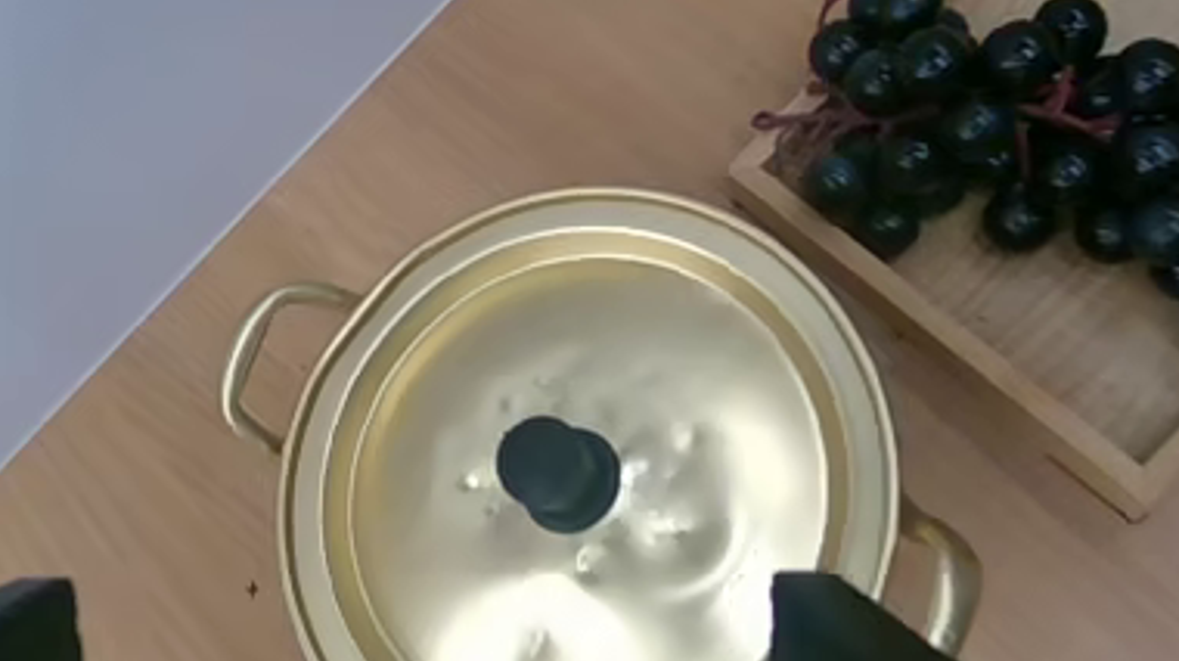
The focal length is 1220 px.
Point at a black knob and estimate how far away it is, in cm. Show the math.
Pixel: (553, 467)
Endpoints: (515, 425), (604, 515)
Size in pixels = sqrt((604 - 515)^2 + (515 - 425)^2) = 127 px
True size: about 3.4 cm
Distance = focal length * true size / size in pixels = 1220 * 3.4 / 127 = 32.7 cm
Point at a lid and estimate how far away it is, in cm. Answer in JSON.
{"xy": [603, 411], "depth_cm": 32.5}
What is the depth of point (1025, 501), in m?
0.357
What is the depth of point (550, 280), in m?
0.351
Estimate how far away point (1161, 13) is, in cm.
38.2
